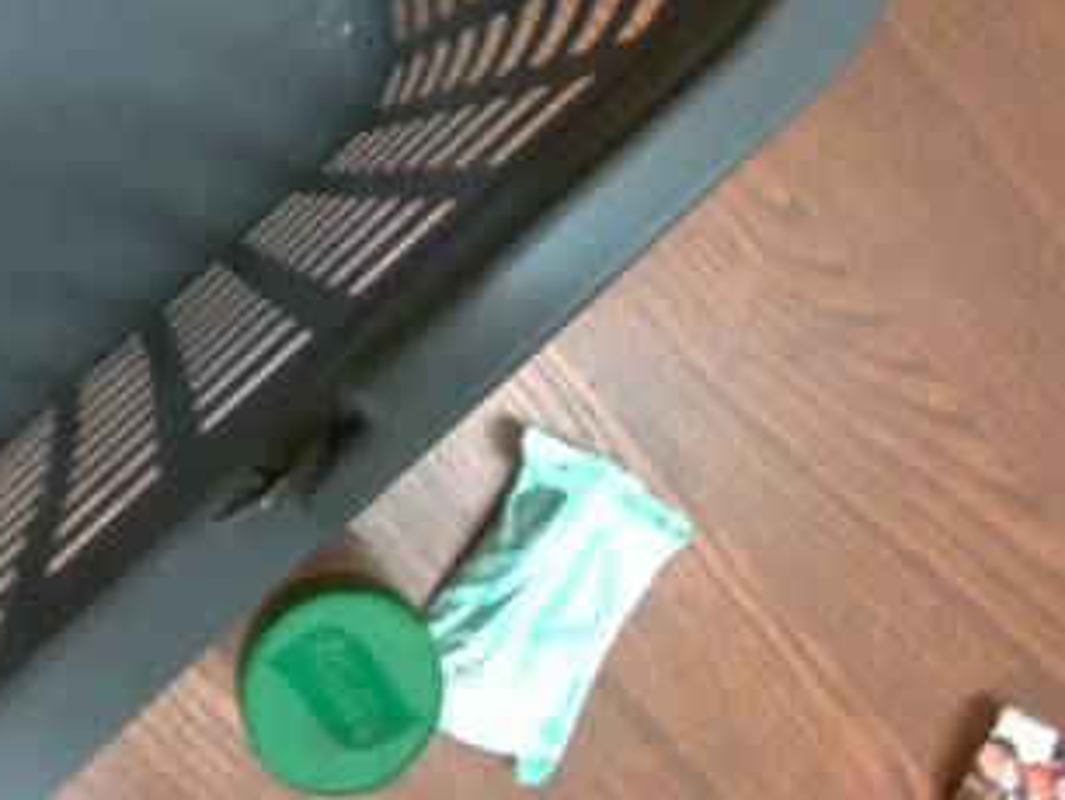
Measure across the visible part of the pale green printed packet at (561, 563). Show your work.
Physical span ~ 12.1 cm
Edges: (458, 737), (618, 468)
Apparent span = sqrt((618 - 458)**2 + (737 - 468)**2) = 313 px
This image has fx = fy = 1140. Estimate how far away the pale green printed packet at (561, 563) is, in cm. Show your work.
Distance from the camera = focal length * physical span / apparent span = 1140 * 12.1 / 313 = 44.1 cm
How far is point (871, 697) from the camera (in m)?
0.491
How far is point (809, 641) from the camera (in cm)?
48.6
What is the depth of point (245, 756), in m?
0.436
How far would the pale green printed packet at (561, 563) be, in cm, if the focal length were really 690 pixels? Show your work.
Distance from the camera = focal length * physical span / apparent span = 690 * 12.1 / 313 = 26.7 cm
